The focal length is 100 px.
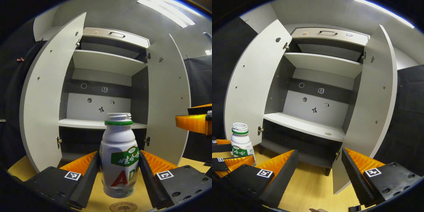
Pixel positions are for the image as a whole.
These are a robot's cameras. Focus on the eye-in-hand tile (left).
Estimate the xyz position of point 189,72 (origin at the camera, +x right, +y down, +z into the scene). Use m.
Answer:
(1.066, -0.510, 0.788)

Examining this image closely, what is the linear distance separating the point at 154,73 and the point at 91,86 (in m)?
0.477

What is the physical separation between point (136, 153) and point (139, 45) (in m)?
0.732

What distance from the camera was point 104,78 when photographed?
29.62 inches

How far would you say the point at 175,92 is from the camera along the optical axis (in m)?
0.318

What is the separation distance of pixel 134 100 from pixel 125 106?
0.103 meters

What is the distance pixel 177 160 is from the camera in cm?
24.3

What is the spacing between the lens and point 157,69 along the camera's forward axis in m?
0.430

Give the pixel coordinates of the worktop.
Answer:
(18, 170)

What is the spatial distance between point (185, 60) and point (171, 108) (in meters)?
1.223

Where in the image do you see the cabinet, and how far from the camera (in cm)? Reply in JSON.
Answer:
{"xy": [104, 88], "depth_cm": 74.7}

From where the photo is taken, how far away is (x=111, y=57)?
529 millimetres

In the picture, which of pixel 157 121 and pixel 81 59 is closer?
pixel 157 121

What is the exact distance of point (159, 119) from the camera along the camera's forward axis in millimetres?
405

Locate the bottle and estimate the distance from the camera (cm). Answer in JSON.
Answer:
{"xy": [119, 153], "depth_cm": 9.7}

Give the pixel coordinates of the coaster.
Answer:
(123, 207)

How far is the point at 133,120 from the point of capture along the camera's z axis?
2.306 feet

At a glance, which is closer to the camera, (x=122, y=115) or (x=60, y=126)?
(x=122, y=115)

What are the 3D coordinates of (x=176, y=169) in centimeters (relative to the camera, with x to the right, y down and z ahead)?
(6.6, 7.3, 5.2)

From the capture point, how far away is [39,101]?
0.215 metres

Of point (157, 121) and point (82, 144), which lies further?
point (82, 144)
